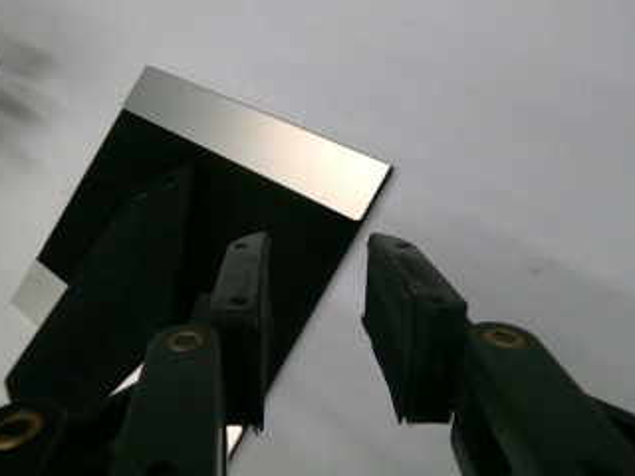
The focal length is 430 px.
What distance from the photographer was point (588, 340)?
0.536 ft

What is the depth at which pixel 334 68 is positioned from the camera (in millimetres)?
214

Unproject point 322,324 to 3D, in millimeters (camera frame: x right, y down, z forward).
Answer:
(2, 37, 188)

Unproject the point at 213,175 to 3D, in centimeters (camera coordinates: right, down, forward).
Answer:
(-5.3, -3.2, 21.5)

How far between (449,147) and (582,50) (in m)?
0.07

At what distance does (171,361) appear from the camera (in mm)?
63

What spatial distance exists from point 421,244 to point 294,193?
2.43 inches

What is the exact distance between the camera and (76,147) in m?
0.25

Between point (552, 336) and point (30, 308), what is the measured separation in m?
0.26

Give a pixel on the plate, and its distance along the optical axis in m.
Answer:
(258, 161), 0.211 m

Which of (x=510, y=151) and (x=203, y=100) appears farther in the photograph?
(x=203, y=100)

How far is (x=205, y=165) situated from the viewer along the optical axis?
21.7cm

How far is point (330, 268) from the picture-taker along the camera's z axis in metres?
0.19

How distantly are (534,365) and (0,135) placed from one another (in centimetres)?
32.6

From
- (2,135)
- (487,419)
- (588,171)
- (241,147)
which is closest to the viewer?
(487,419)

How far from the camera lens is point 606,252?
16.8 cm

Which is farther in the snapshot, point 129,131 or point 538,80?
point 129,131

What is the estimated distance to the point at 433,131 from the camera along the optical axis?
7.65 inches
